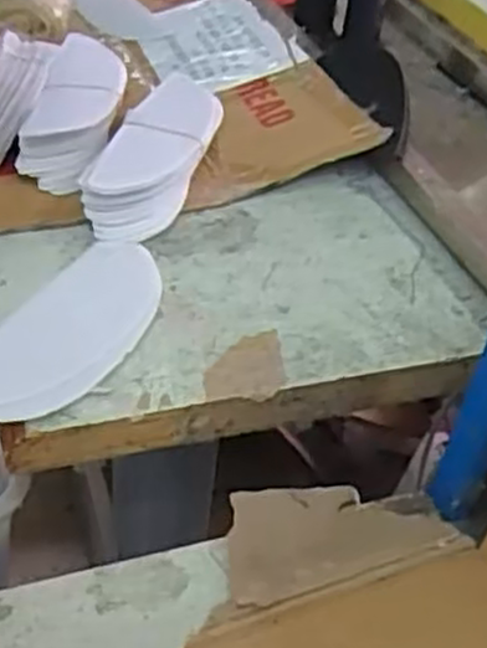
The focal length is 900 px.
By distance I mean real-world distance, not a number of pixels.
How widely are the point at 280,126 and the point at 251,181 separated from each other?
102 mm

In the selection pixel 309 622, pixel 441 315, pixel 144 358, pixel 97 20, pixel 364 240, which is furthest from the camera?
pixel 97 20

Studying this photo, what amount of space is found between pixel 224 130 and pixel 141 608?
50.9 centimetres

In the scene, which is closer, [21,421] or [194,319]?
[21,421]

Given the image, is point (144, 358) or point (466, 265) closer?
point (144, 358)

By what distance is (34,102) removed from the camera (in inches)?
33.18

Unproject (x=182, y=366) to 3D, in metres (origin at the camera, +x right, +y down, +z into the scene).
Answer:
(-0.045, 0.032, 0.660)

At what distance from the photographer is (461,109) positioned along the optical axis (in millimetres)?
994

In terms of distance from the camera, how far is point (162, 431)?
0.637m

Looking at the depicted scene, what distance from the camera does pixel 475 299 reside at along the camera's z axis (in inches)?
30.01

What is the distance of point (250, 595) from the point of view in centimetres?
56.9

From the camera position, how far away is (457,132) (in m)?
0.965

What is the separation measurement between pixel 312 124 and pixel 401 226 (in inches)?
6.05

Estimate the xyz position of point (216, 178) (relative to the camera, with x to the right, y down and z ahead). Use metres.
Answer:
(-0.026, -0.139, 0.865)

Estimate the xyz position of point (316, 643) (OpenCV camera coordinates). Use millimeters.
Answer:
(45, 197, 551)

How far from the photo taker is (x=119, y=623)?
55.8 centimetres

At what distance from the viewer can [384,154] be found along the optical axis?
88.1cm

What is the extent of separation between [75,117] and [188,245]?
0.517 ft

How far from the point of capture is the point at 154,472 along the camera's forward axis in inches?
42.41

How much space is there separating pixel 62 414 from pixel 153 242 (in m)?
0.216

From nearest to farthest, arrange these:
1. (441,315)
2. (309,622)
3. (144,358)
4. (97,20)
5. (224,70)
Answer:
1. (309,622)
2. (144,358)
3. (441,315)
4. (224,70)
5. (97,20)

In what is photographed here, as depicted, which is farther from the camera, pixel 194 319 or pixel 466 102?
pixel 466 102

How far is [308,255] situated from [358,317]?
90mm
